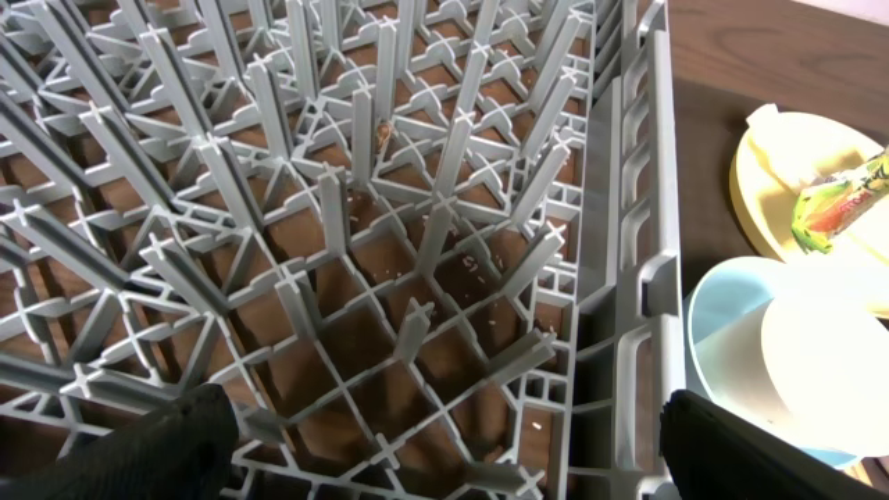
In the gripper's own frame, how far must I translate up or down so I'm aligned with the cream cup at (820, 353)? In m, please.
The gripper's vertical error to the cream cup at (820, 353), expressed in its own frame, is 0.059m down.
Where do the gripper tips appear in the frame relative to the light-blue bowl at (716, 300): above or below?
In the frame, the gripper tips are below the light-blue bowl at (716, 300).
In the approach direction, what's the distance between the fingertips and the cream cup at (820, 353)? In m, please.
0.091m more.
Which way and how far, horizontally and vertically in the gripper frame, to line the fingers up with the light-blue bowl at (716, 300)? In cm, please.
It's 16.8cm right and 7.9cm down in the gripper's frame.
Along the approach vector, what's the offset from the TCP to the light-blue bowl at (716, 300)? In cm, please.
16.7cm forward.
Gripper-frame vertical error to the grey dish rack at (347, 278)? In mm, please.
For the arm to point straight at the grey dish rack at (347, 278), its up/down shift in gripper coordinates is 62mm down.
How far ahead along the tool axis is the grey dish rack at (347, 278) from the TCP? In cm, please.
Approximately 16.6cm.
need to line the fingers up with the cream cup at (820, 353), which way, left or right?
Right for the cream cup at (820, 353).
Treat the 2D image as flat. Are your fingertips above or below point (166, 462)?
In the 2D image, the fingertips are above point (166, 462).
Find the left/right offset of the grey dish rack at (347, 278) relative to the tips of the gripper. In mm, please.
That's 60mm left.
